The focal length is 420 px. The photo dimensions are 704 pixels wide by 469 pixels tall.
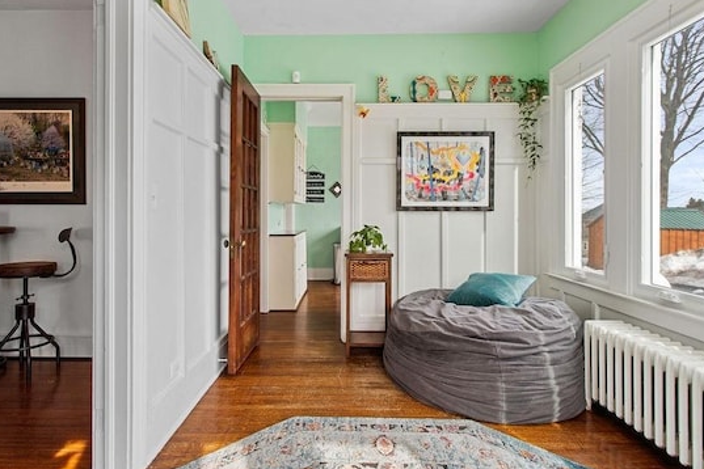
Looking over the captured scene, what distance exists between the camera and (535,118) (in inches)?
146

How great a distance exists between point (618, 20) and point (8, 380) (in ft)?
15.7

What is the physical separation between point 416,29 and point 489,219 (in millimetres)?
1822

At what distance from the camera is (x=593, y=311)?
296 centimetres

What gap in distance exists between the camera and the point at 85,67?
3.30 meters

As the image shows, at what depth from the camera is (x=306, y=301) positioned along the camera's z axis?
5.61 m

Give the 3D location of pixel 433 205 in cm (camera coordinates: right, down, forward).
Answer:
(73, -27, 378)

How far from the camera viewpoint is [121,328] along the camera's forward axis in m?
1.81

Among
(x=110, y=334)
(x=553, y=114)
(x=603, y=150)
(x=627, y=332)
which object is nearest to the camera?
(x=110, y=334)

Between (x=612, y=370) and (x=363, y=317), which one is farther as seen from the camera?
(x=363, y=317)

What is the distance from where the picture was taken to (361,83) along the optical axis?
3.76 metres

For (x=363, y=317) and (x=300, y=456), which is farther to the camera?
(x=363, y=317)

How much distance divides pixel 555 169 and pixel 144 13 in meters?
3.15

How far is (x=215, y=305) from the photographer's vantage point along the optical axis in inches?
120

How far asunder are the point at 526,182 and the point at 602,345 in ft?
6.00

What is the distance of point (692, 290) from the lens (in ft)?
7.10

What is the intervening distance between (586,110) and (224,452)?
3.32 meters

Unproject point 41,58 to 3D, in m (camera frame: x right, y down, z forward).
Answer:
(-2.53, -1.43, 3.26)

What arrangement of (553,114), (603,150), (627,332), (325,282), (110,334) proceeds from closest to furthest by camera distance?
(110,334) → (627,332) → (603,150) → (553,114) → (325,282)

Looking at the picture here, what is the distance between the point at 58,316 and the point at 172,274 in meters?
1.87

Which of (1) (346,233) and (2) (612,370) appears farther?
(1) (346,233)

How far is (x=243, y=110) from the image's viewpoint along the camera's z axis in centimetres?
313

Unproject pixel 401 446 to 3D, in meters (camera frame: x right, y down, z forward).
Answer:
(0.25, 1.05, 2.13)
